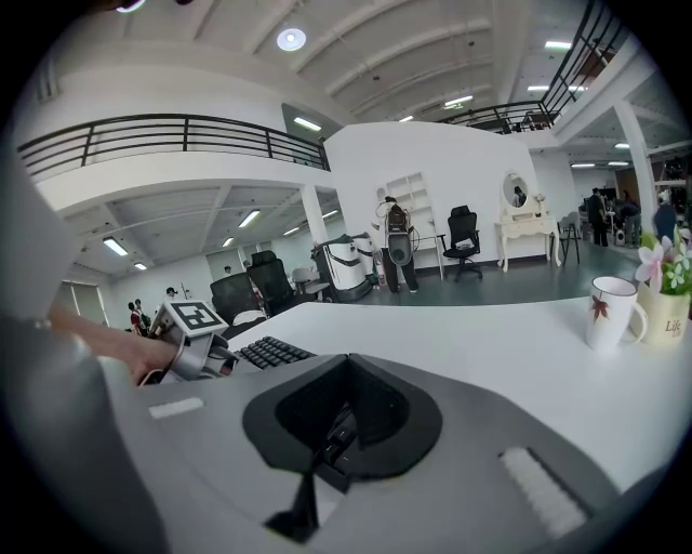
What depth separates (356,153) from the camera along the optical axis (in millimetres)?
2932

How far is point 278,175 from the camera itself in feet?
7.884

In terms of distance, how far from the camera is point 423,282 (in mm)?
2559

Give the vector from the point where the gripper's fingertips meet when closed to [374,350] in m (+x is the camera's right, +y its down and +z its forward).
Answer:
(0.062, 0.107, 0.221)

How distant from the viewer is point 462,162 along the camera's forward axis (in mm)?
2076

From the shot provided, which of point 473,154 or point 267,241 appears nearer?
point 473,154

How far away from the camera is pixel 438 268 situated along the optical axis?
2.838 meters

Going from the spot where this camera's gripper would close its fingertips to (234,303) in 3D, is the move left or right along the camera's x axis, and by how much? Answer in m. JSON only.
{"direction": "left", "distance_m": 1.317}

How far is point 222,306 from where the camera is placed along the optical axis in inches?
61.16

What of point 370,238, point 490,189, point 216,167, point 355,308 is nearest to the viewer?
point 355,308

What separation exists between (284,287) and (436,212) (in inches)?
107.30

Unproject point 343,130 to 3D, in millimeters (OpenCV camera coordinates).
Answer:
(-126, -3194, 2899)

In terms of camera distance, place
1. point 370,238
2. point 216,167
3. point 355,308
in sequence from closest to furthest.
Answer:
point 355,308 → point 216,167 → point 370,238

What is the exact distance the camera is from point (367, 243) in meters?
3.092

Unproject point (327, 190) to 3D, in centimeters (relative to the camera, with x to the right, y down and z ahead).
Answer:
(-50.5, -194.3, 350.1)

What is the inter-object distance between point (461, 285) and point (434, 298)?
516 mm

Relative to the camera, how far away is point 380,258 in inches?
114.99

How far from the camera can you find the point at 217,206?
98.07 inches

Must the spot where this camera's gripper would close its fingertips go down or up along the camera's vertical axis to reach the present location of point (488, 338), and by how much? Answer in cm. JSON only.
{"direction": "down", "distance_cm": 6.7}

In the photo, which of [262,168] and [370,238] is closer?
[262,168]

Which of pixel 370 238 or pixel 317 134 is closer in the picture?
pixel 370 238

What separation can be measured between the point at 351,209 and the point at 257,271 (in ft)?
7.705

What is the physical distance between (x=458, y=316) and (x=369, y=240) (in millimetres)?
2937

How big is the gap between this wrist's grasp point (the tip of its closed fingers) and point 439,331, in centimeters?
30.3

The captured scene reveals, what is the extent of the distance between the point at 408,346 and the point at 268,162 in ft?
10.302

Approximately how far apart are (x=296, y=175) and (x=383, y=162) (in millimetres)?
1662

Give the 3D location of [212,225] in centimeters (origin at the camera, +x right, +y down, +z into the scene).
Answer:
(-342.6, -124.5, 329.9)
